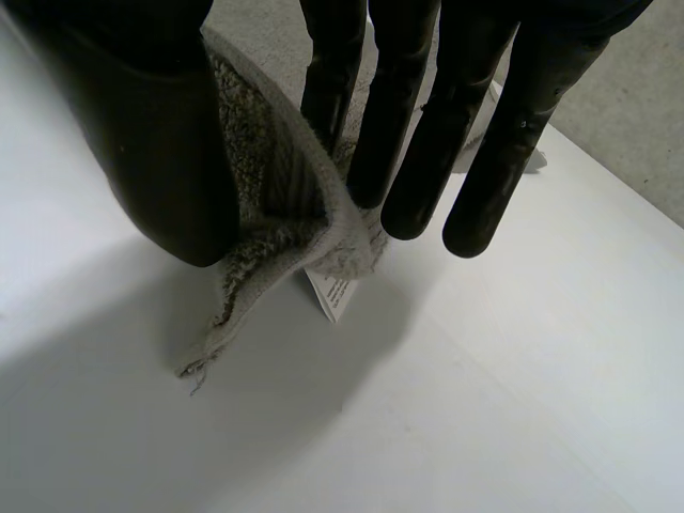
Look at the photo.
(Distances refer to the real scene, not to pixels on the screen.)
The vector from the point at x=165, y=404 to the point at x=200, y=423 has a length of 1 cm.
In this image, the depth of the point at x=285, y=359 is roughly 14 cm.
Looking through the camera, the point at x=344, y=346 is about 16 cm away.
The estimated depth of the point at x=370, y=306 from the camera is 17 cm.
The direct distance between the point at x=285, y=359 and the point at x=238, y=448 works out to 3 cm.
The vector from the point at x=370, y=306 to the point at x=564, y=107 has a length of 57 cm.
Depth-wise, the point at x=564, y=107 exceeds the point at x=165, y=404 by 47 cm.
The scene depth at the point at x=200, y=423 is 12 cm.
